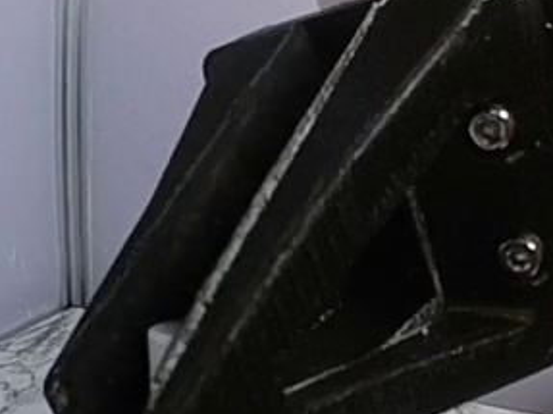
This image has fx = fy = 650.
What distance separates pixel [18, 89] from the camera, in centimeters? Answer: 77.7 centimeters from the camera.
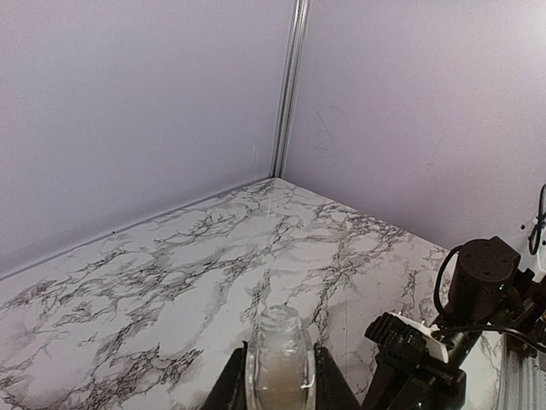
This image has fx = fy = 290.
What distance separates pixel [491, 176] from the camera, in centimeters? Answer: 56.1 centimeters from the camera.
